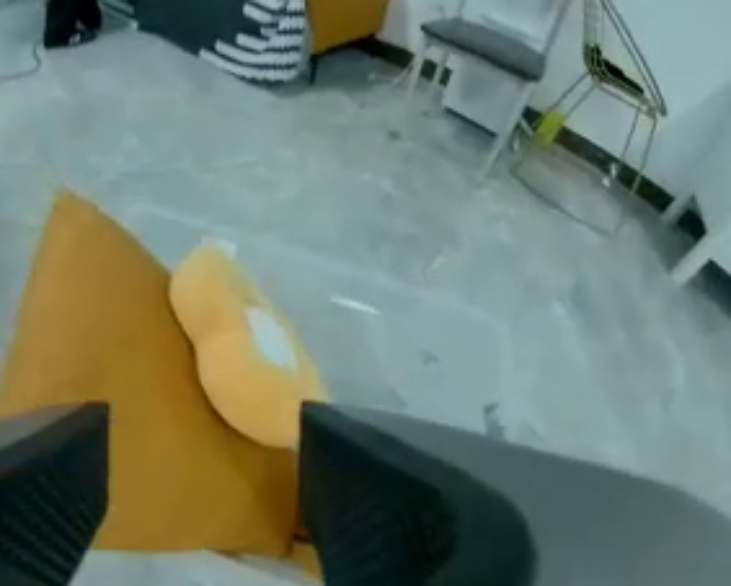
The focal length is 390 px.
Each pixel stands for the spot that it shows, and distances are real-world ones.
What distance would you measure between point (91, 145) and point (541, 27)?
1.614 m

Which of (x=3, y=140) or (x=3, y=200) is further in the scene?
(x=3, y=140)

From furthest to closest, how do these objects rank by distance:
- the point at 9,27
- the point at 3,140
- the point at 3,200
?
the point at 9,27 > the point at 3,140 > the point at 3,200

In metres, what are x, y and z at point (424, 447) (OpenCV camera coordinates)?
(0.013, 0.031, 0.084)

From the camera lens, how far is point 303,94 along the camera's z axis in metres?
1.432

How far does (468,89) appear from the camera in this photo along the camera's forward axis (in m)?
1.557

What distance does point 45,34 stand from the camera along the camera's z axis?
1.136 meters

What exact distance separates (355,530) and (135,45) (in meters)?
2.069

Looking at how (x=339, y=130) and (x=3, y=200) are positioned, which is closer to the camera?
(x=3, y=200)

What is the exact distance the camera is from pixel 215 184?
3.299ft

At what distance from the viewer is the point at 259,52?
1.312 metres

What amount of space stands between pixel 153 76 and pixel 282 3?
61.3 cm

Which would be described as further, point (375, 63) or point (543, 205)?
point (375, 63)

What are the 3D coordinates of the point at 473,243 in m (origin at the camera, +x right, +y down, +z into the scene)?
(0.313, -0.133, 1.179)

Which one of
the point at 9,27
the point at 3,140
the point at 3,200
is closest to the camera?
the point at 3,200

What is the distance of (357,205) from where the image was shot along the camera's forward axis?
112.6 cm

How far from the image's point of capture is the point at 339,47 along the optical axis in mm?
1824

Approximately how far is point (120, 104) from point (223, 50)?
54.7 centimetres

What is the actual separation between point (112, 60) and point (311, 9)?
93.2 centimetres

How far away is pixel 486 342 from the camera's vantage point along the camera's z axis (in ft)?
3.229

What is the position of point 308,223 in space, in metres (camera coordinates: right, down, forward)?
(-0.144, -0.183, 1.028)

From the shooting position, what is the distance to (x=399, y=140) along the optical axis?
55.39 inches

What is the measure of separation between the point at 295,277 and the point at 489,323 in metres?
0.486
